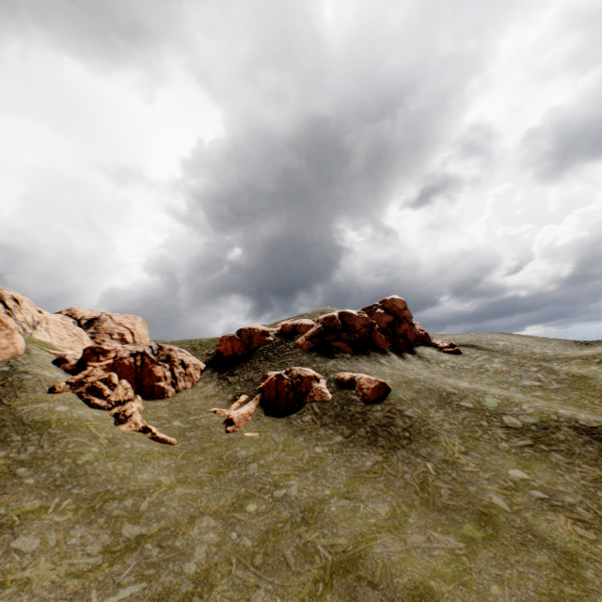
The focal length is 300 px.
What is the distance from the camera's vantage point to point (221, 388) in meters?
33.0

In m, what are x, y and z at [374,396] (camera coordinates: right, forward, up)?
(6.34, 25.86, -8.20)

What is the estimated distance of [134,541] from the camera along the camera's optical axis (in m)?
13.9

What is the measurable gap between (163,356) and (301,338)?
16180 millimetres

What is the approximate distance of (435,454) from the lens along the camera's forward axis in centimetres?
2012

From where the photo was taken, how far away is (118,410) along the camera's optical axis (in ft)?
78.4

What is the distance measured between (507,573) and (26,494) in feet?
73.9

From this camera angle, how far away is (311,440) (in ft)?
74.8

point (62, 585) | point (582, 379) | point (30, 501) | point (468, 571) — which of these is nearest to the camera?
point (62, 585)

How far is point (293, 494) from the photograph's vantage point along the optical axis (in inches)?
683

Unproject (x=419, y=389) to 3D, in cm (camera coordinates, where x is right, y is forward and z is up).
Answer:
(1076, 2744, -810)

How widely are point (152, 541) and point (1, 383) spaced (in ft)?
63.5

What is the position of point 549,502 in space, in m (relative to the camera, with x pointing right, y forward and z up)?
(13.72, 16.59, -11.12)

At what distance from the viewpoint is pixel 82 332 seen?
178ft

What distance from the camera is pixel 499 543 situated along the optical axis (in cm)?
1415

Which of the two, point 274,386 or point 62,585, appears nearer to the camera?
point 62,585

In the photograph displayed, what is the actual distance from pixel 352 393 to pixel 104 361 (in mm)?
25698

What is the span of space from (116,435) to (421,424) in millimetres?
22000

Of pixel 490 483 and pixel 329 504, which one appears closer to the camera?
pixel 329 504

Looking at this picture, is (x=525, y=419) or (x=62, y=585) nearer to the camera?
(x=62, y=585)

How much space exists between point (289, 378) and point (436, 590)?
741 inches

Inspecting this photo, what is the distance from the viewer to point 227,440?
23.2 m

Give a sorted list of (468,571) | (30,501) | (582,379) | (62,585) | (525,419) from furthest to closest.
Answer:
(582,379) → (525,419) → (30,501) → (468,571) → (62,585)
